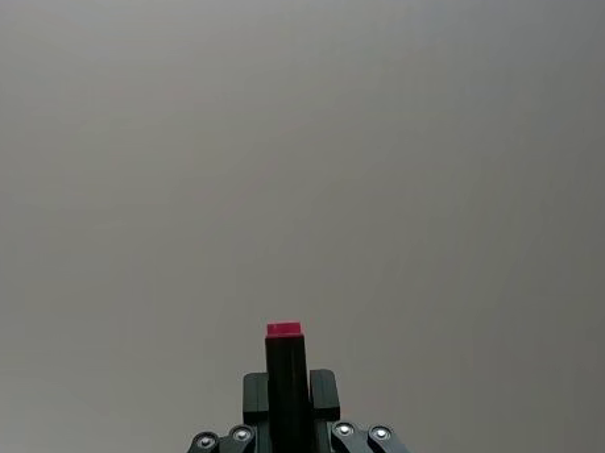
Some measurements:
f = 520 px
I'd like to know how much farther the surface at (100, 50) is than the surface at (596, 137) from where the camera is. 11 centimeters
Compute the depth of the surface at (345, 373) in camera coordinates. 41 centimeters
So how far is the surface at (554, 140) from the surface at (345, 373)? 23 centimeters
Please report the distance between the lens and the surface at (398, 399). 40 centimeters
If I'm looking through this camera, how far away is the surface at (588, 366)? 37 centimeters
